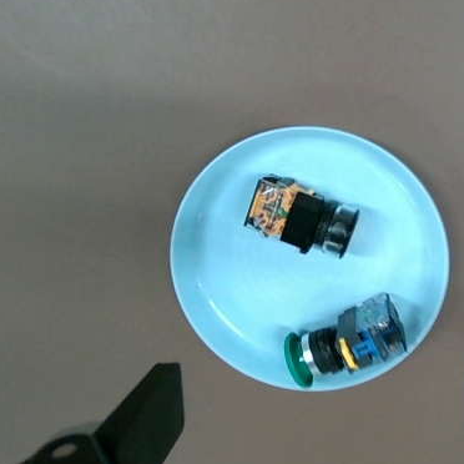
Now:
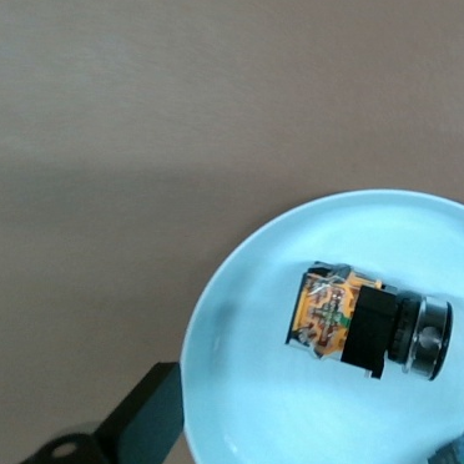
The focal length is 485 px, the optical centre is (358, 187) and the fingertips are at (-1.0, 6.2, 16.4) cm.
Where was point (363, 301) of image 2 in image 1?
[298, 201]
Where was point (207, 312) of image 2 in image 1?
[191, 203]
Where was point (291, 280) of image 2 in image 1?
[250, 183]
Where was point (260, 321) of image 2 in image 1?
[227, 210]
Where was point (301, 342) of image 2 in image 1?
[254, 226]
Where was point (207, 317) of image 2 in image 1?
[191, 206]
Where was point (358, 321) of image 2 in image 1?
[293, 214]
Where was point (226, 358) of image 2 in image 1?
[203, 235]
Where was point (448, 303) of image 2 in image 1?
[357, 209]
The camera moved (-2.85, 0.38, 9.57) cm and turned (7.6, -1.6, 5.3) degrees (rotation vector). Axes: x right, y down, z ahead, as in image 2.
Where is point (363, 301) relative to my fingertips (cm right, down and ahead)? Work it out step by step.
Match in image 1: (298, 201)
Lens distortion: small
Without the rotation = (298, 201) rotated by (-7.6, 1.6, -5.3) degrees = (316, 271)
Shift in x = 316 - 363 = -47 px
Pixels from centre = 316 - 358 = -42 px
Depth = (focal length * move right - pixels from centre * move ahead) / shift = (485 * (-2.85) - (-42) * 9.57) / (-47) = (-1382.25 - (-401.94)) / (-47) = -980.31 / (-47) = 20.9 cm
Right of the camera = (x - centre x) * depth / focal length = (363 - 358) * 20.9 / 485 = 0.2 cm
Down from the camera = (y - centre y) * depth / focal length = (301 - 187) * 20.9 / 485 = 4.9 cm
From the fingertips = (right, down, depth) - fingertips = (0.2, 4.9, 20.9) - (-1.0, 6.2, 16.4) = (1.2, -1.3, 4.5) cm
Between the fingers? no
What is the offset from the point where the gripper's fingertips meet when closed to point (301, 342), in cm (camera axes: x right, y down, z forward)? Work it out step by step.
Match in image 1: (254, 226)
Lens distortion: small
Without the rotation = (254, 226) rotated by (-7.6, 1.6, -5.3) degrees = (273, 300)
Shift in y = 300 - 342 = -42 px
Pixels from centre = 300 - 187 = 113 px
Depth = (focal length * move down - pixels from centre * move ahead) / shift = (485 * 0.38 - 113 * 9.57) / (-42) = (184.3 - 1081.41) / (-42) = -897.11 / (-42) = 21.4 cm
Right of the camera = (x - centre x) * depth / focal length = (301 - 358) * 21.4 / 485 = -2.5 cm
Down from the camera = (y - centre y) * depth / focal length = (342 - 187) * 21.4 / 485 = 6.8 cm
From the fingertips = (right, down, depth) - fingertips = (-2.5, 6.8, 21.4) - (-1.0, 6.2, 16.4) = (-1.5, 0.6, 5.0) cm
Between the fingers? no
